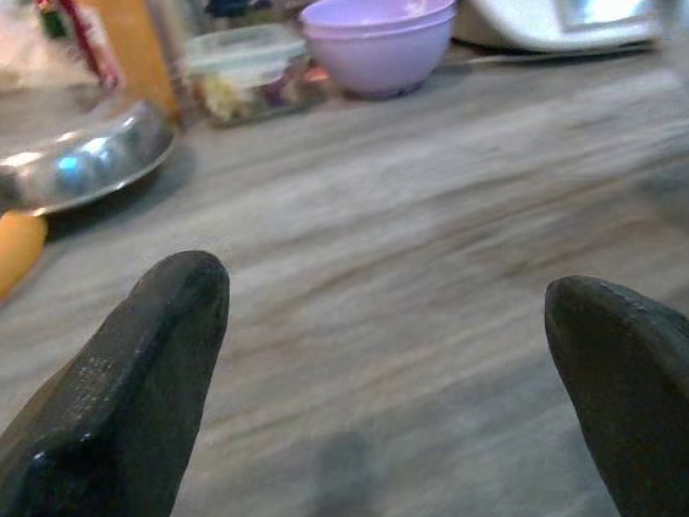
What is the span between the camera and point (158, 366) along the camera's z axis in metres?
0.068

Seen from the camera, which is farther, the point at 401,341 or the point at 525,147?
the point at 525,147

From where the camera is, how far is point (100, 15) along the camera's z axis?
37.1cm

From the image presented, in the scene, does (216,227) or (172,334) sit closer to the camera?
(172,334)

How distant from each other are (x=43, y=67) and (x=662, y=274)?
1.413ft

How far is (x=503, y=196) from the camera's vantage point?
0.267 meters

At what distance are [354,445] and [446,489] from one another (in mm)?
30

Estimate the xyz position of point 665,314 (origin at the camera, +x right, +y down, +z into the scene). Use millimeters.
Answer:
(48, 8, 74)

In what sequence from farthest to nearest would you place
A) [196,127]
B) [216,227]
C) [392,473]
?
[196,127]
[216,227]
[392,473]

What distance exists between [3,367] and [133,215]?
0.124 m

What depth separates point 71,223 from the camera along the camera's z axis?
0.311 metres

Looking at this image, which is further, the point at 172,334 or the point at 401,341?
the point at 401,341

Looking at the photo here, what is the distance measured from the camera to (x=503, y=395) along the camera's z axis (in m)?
0.161

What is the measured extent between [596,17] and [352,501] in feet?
1.549

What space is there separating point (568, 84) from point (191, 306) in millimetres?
413

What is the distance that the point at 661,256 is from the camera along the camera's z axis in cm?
20.8

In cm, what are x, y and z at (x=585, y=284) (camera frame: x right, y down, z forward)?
(4.5, 0.5, 9.1)

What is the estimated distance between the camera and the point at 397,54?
1.338 feet

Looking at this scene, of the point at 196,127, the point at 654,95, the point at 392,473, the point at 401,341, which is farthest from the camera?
the point at 196,127

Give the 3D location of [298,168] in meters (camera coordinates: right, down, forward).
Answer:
(-0.031, -0.061, 0.337)

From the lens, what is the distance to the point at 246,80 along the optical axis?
41.2 cm

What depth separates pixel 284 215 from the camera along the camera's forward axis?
0.928ft

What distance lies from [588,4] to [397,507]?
0.474 metres
